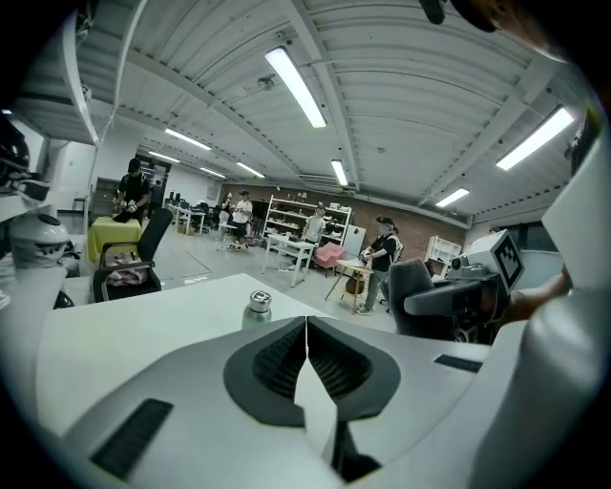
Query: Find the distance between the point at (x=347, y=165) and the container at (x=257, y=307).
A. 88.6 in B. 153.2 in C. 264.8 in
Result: B
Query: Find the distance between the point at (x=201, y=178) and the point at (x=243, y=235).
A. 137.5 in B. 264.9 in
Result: A
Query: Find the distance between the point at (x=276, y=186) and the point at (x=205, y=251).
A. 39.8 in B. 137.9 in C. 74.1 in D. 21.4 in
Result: B
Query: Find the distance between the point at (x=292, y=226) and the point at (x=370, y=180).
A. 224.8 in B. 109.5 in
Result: B
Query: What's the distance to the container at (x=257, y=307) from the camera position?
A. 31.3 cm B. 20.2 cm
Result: A
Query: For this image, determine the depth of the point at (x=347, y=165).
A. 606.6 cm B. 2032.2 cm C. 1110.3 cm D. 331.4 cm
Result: D
